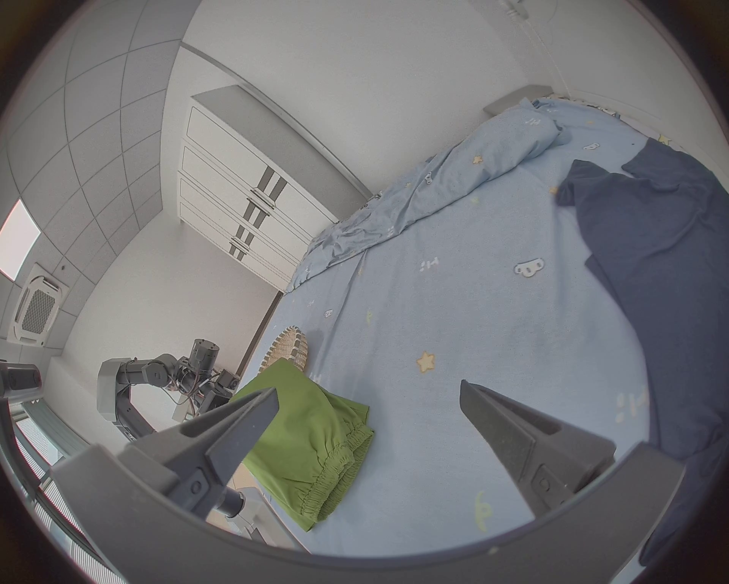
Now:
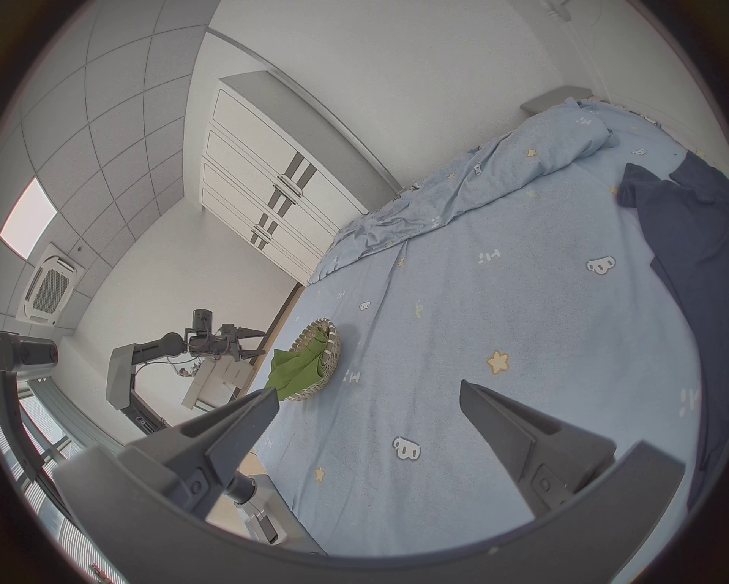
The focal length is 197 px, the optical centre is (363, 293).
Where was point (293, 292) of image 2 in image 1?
[276, 298]
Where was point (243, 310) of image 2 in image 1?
[227, 320]
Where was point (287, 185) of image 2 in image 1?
[260, 198]
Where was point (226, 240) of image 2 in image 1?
[206, 252]
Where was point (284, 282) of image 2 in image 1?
[265, 290]
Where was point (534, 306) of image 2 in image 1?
[460, 310]
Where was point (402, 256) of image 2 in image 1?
[361, 265]
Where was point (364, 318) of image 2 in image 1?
[326, 325]
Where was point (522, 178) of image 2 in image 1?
[468, 185]
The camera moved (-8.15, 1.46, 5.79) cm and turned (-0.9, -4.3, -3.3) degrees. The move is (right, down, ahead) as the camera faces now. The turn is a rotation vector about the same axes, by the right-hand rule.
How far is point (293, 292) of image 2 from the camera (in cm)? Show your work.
Match in image 1: (276, 298)
Lens distortion: small
Without the rotation = (276, 298) rotated by (0.9, 4.3, 3.3) degrees = (293, 290)
Disparity in y = 290 - 292 = -2 px, too small to triangulate
Depth ~ 387.7 cm
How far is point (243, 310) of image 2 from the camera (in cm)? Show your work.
Match in image 1: (227, 320)
Lens distortion: too large to triangulate
Depth ~ 316.2 cm
